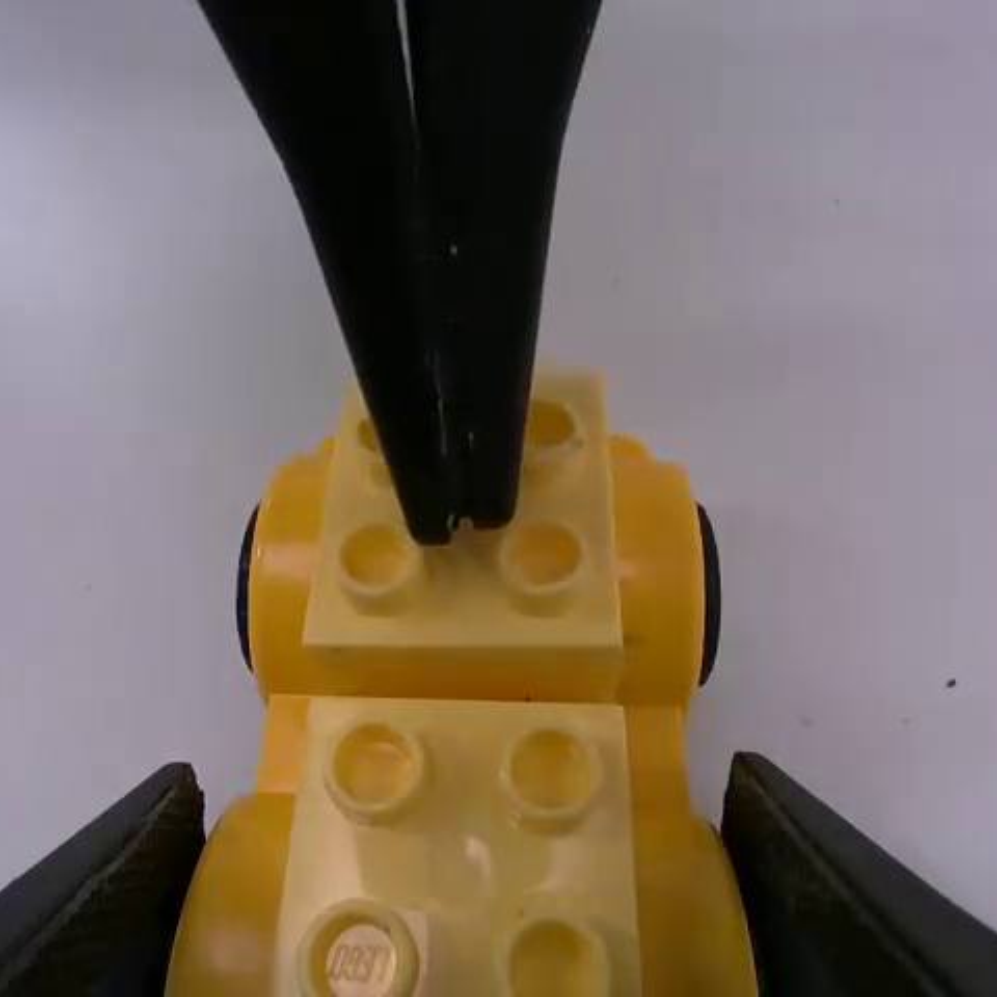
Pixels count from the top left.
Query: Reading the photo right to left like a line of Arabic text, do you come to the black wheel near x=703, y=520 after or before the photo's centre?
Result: before
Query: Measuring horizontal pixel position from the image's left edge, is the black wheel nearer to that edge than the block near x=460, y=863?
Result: no
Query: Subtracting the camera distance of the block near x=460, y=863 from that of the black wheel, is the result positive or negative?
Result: positive
